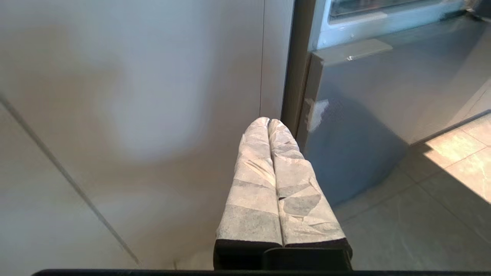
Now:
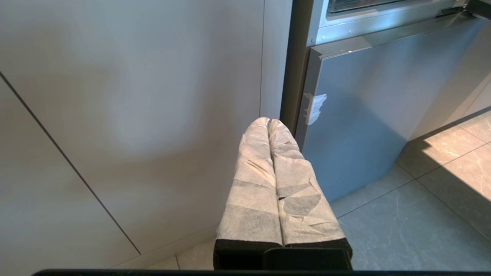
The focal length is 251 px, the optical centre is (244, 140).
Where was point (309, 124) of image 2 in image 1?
[310, 130]
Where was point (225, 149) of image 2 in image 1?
[225, 155]
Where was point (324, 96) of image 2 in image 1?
[326, 101]
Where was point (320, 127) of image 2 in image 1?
[322, 133]
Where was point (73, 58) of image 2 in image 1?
[67, 65]
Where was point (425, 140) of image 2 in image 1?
[427, 143]
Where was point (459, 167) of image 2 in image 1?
[460, 171]
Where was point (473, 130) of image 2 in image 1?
[475, 133]
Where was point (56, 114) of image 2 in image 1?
[49, 122]
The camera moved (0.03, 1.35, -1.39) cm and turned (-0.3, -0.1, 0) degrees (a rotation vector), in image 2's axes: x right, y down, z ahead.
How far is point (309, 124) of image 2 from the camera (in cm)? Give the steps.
In image 1: (310, 130)
Lens distortion: small
Corrected for the turn = (310, 130) rotated by (0.3, 0.1, 0) degrees = (310, 129)
Shift in y = 129 - 124 = 5 px, too small to triangulate
Depth: about 66.0 cm
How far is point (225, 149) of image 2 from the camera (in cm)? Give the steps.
In image 1: (225, 155)
Lens distortion: small
Corrected for the turn = (225, 155) rotated by (0.3, 0.1, 0) degrees = (225, 154)
Shift in y = 154 - 149 = 5 px, too small to triangulate
Depth: about 70.2 cm
